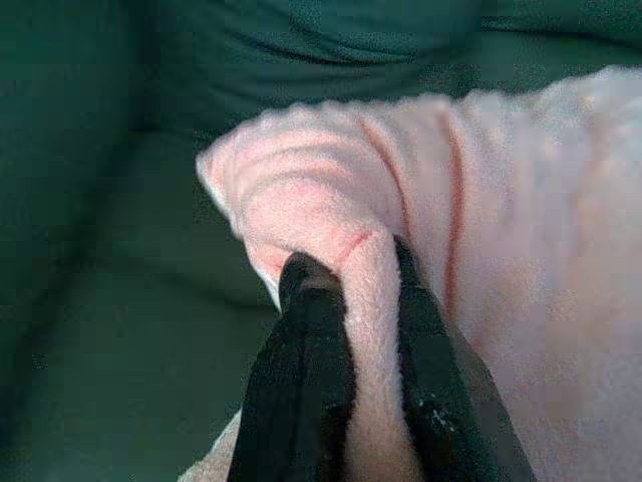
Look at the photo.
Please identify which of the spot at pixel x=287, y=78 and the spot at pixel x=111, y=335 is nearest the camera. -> The spot at pixel x=111, y=335.
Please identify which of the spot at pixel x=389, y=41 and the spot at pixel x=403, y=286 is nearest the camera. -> The spot at pixel x=403, y=286.
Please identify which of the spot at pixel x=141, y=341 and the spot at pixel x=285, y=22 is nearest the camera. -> The spot at pixel x=141, y=341.
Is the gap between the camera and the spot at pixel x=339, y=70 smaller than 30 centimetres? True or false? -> False.
